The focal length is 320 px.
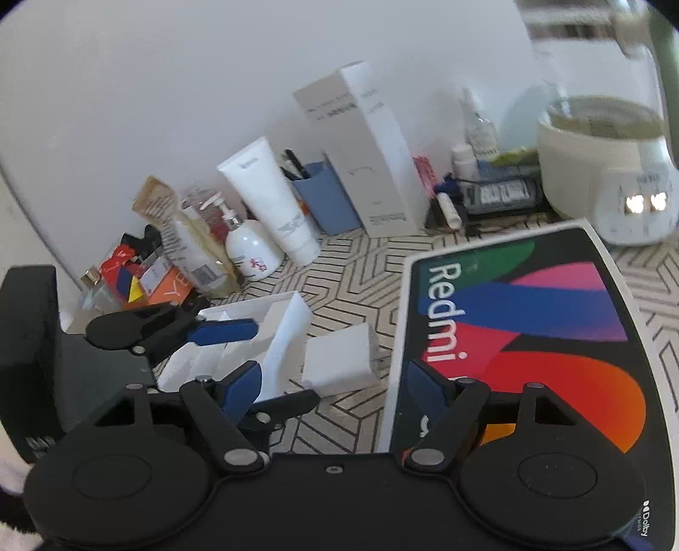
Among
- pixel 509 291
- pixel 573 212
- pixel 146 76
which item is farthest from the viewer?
pixel 146 76

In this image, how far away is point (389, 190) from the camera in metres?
0.346

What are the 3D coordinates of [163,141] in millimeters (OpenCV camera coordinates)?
(-341, -301, 502)

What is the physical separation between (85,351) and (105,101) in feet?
2.139

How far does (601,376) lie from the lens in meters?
0.121

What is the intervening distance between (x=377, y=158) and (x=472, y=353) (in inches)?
9.24

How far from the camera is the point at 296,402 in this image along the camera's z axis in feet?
0.595

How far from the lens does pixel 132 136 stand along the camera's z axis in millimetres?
505

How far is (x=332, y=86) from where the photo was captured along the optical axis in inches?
10.72

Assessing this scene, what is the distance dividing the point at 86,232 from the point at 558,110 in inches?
43.79

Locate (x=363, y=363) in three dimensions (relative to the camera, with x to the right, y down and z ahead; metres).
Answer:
(0.021, 0.052, 0.234)

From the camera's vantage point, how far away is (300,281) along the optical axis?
0.423 m

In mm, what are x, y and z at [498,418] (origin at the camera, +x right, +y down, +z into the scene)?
(49, 37, 80)

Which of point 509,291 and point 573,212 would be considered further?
point 573,212

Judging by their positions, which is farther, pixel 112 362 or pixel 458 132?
pixel 458 132

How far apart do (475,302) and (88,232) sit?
1019 mm

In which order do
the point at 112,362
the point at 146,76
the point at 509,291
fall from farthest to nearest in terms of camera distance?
the point at 146,76 → the point at 509,291 → the point at 112,362

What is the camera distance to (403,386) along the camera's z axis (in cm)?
18.5

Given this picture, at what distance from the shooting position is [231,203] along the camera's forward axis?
0.517 m

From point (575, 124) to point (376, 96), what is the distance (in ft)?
0.698

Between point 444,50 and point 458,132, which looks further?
point 458,132

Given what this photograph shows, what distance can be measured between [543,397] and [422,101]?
0.415 m

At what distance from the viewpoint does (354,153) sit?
32.8 cm
